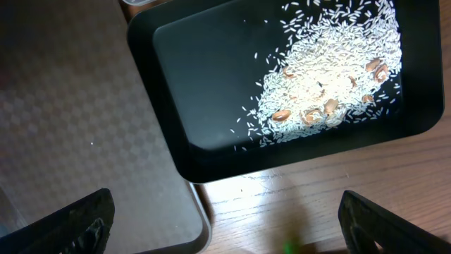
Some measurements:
Left or right: where is the black tray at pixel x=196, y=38 relative to the jaws?
=> left
From the wrist camera's point of view, how high or low is the black tray relative to the gripper's aim?
=> 5.5cm up
Quick check: fingertips to the black tray, along the approach axis, how far?
=> ~19.6cm
